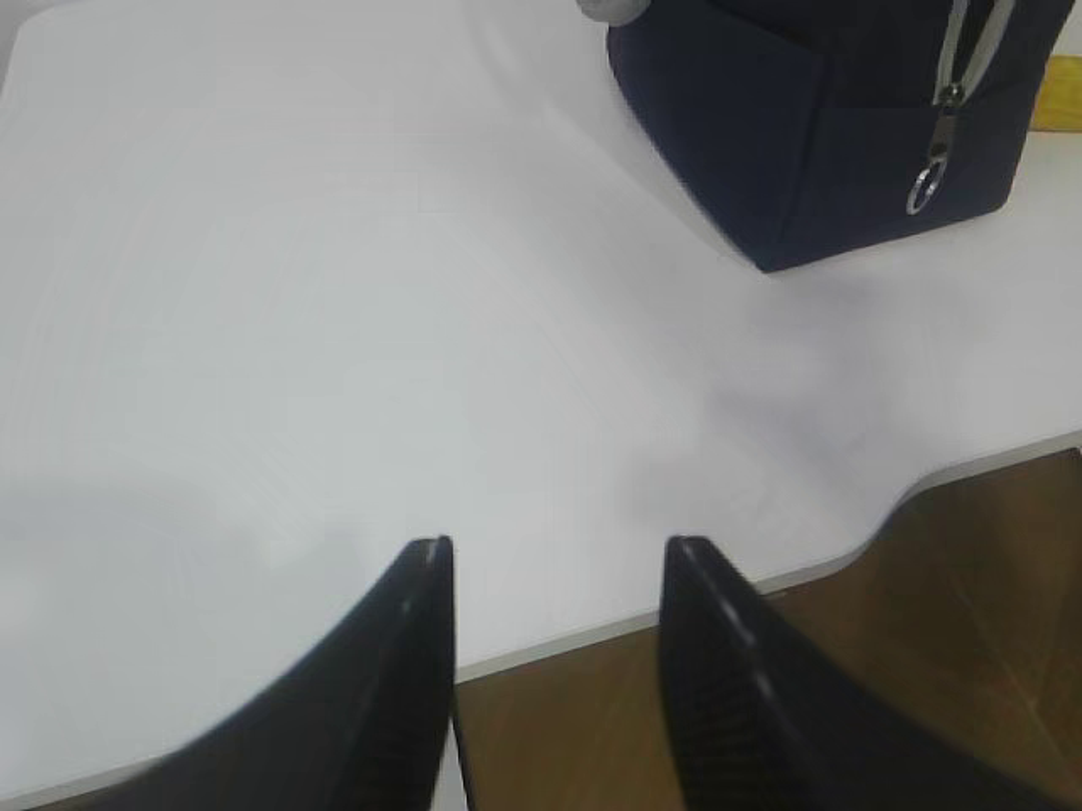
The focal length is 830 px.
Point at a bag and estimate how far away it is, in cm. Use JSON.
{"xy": [829, 127], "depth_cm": 36.6}
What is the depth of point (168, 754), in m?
0.326
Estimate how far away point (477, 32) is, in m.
0.599
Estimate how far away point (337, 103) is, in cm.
56.3
